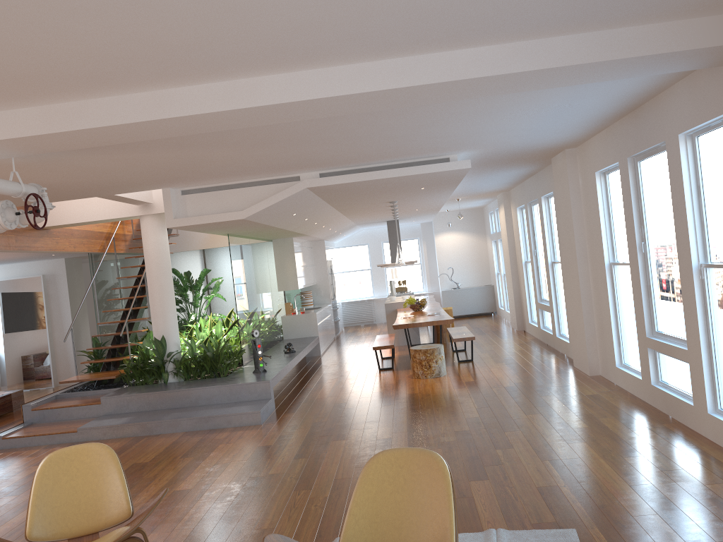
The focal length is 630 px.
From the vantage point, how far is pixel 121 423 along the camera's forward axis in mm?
6987

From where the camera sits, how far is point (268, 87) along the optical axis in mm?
3709

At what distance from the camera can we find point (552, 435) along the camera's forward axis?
5320 millimetres

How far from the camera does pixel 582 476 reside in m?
4.33

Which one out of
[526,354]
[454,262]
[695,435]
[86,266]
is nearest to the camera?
[695,435]

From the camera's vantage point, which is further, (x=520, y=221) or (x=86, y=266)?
(x=86, y=266)

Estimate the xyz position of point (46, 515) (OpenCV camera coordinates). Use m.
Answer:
(-1.75, 1.36, 3.48)

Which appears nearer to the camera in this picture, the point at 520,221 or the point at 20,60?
the point at 20,60

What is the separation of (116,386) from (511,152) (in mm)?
5944

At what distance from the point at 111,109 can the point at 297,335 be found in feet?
27.3

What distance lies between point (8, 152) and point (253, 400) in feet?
13.7

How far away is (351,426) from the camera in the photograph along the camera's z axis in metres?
6.34

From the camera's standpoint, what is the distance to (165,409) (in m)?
7.51

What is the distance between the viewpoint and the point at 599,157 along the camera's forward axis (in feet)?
21.7

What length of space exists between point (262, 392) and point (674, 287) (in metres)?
4.59

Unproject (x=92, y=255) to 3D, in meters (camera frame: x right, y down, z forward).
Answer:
(-4.24, -0.25, 9.89)

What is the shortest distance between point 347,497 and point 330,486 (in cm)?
30

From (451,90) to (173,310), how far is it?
5.60 m

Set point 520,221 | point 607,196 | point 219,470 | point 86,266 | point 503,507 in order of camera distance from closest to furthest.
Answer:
1. point 503,507
2. point 219,470
3. point 607,196
4. point 520,221
5. point 86,266

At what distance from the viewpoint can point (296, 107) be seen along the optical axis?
3.84 m

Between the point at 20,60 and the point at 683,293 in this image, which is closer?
the point at 20,60

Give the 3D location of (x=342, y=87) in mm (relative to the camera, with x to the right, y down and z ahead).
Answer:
(-110, -1077, 3680)

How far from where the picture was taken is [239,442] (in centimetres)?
622
